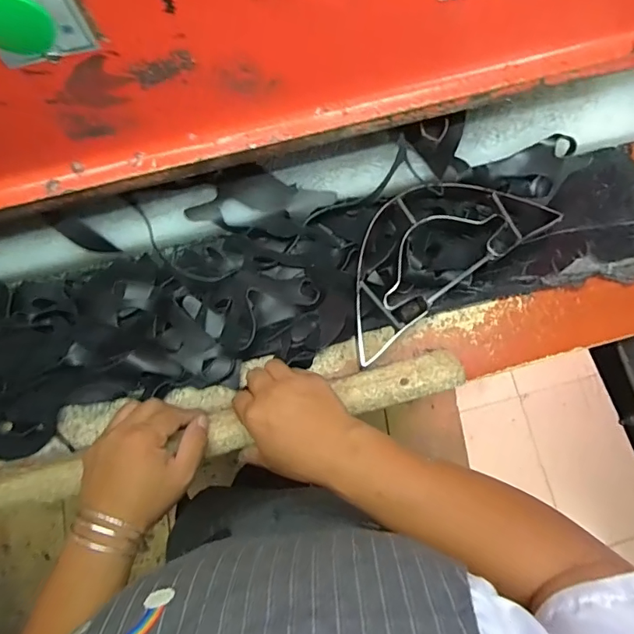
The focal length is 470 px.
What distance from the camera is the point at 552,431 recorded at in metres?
1.517

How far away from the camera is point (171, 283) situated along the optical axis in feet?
1.613

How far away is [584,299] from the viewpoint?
51.0 cm

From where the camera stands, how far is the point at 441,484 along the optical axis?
0.361 meters

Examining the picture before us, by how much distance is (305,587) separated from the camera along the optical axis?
0.244m

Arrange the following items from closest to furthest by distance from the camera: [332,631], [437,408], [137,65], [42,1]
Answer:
[332,631] < [42,1] < [137,65] < [437,408]

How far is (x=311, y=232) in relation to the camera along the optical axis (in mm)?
506

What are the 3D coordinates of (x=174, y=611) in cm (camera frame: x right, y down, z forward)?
(-7.5, 15.6, 24.9)

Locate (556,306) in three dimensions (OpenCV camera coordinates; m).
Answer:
(0.258, -0.011, 0.507)

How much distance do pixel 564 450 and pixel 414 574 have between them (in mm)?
1507

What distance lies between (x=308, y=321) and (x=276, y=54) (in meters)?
0.249

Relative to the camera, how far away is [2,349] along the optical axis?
459 mm

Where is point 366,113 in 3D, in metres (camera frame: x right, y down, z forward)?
(0.048, -0.196, 0.454)

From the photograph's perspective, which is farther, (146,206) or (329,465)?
(146,206)

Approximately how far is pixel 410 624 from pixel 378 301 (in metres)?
0.292

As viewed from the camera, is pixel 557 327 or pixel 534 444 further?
pixel 534 444

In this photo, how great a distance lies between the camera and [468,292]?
499 mm

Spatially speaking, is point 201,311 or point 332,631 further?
point 201,311

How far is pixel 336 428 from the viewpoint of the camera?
37.8 cm

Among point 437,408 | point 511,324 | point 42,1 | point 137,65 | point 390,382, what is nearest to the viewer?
point 42,1

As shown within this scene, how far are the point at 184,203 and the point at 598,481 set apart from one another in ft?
5.356

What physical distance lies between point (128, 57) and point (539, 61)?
1.250 ft

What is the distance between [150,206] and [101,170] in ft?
0.223
